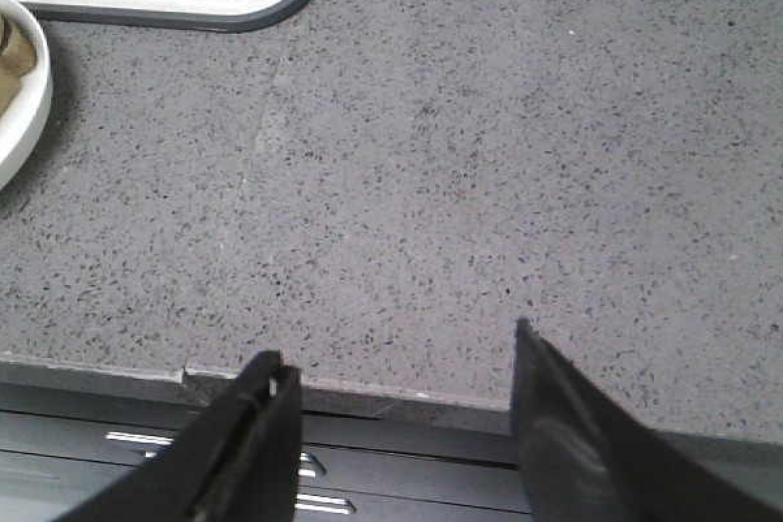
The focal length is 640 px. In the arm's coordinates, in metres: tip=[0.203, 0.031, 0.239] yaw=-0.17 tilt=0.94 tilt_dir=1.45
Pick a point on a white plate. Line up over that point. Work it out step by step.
White plate: pixel (7, 147)
Spot straight below the gripper: (434, 516)
Offset right in the image ≈ -0.189 m
Offset up in the image ≈ 0.157 m
Image right, in the arm's axes = (cos(yaw), sin(yaw)) = (cos(-0.17), sin(-0.17)) = (0.986, -0.169)
Image up, in the arm's axes = (-sin(yaw), cos(yaw)) = (0.169, 0.986)
Move = offset right × image right + offset up × image up = -0.189 × (0.986, -0.169) + 0.157 × (0.169, 0.986) = (-0.160, 0.187) m
New position = tip + move = (0.203, 0.031) + (-0.160, 0.187) = (0.043, 0.218) m
Distance to move = √((-0.160)² + 0.187²) = 0.246 m
Already lined up (within 0.02 m)? 0.246 ≥ 0.02, so no
